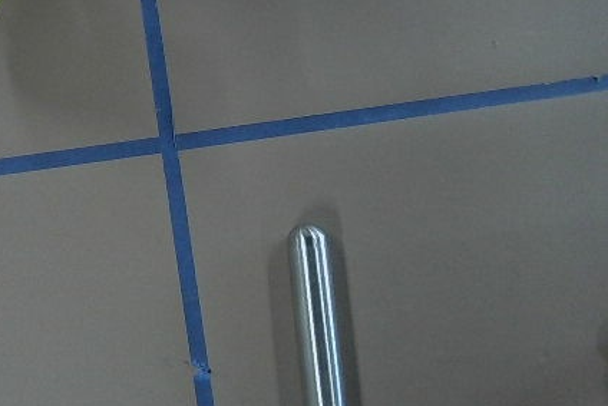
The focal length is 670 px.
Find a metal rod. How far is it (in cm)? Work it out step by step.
Pixel: (311, 264)
Edge pixels: (304, 378), (341, 374)
Apparent size = sqrt((341 - 304)^2 + (378 - 374)^2) = 37 px
Real size ≈ 2.1 cm
Distance from the camera = focal length * real size / apparent size = 670 * 2.1 / 37 = 38.0 cm
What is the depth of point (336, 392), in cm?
38.1
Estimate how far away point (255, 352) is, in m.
0.39
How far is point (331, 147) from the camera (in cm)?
40.0
